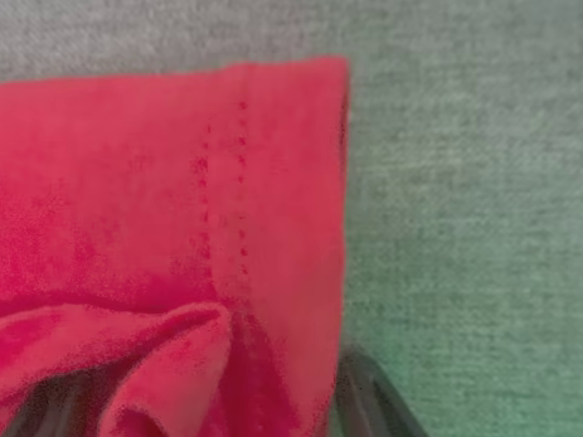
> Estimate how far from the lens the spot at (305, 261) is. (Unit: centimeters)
Approximately 8.8 centimeters.
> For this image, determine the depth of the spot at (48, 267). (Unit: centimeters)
Approximately 9.3 centimeters.
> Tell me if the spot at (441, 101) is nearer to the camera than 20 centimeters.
Yes.
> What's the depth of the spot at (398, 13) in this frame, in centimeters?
Approximately 9.9 centimeters.
